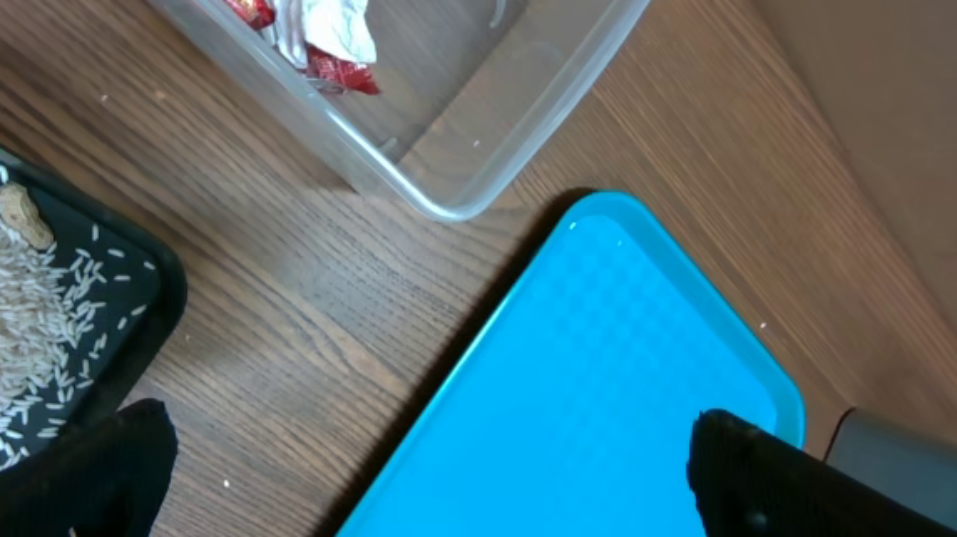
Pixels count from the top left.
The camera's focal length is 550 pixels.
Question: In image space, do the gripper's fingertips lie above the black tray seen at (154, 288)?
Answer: No.

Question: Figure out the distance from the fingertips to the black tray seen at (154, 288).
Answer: From the fingertips, the distance to the black tray seen at (154, 288) comes to 7.3 inches.

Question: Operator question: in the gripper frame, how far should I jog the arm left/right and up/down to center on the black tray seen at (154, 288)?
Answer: To line the gripper up with the black tray seen at (154, 288) in its own frame, it should move 4.8 inches to the left and 2.0 inches down.

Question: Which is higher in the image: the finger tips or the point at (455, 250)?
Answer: The point at (455, 250) is higher in the image.

